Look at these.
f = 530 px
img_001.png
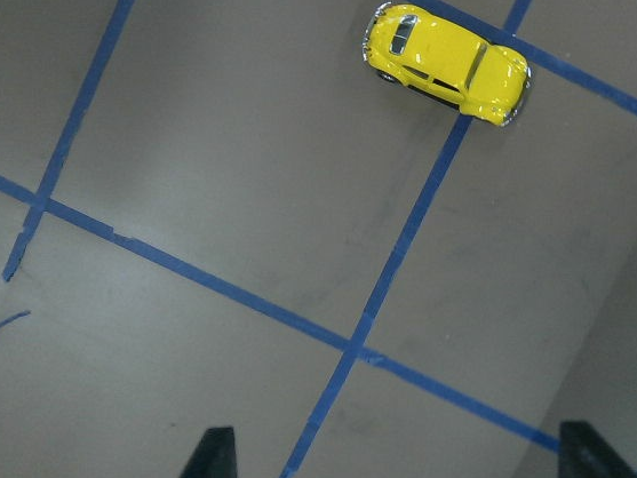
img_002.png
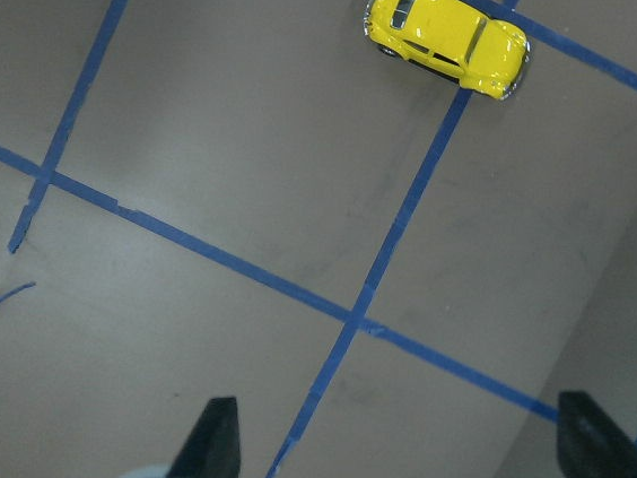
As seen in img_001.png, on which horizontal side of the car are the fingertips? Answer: Left
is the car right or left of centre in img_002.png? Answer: Right
